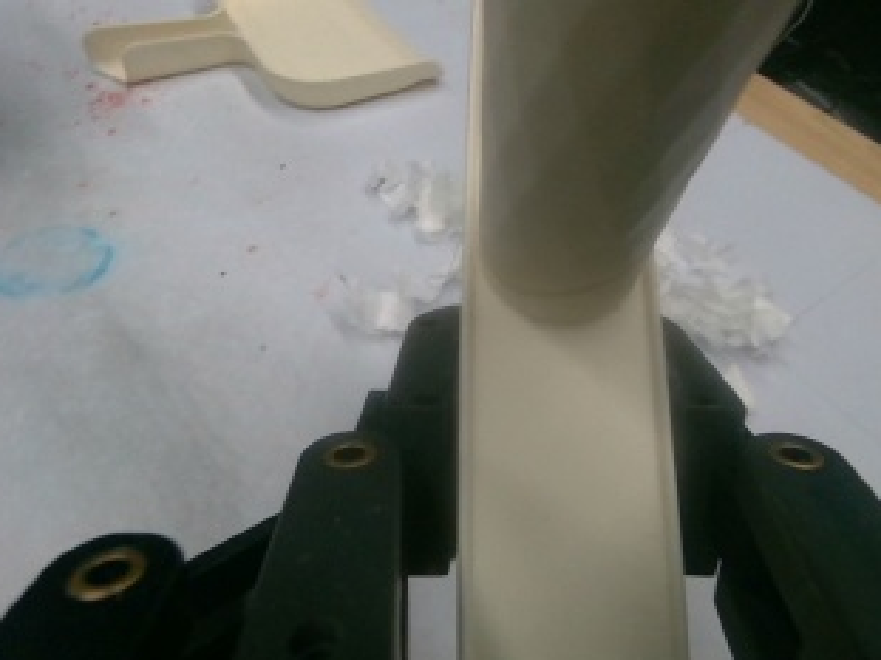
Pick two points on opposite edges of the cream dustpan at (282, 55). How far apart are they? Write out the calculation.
True size: about 19.9 cm
Edges: (89, 55), (420, 55)
Size in the image = 420 - 89 = 331 px
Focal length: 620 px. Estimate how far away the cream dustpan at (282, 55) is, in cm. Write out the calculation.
Distance = focal length * true size / size in the image = 620 * 19.9 / 331 = 37.3 cm
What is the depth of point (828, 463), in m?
0.070
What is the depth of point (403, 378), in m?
0.088
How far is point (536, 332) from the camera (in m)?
0.087
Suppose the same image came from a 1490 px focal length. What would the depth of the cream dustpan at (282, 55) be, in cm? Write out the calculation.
Distance = focal length * true size / size in the image = 1490 * 19.9 / 331 = 89.6 cm
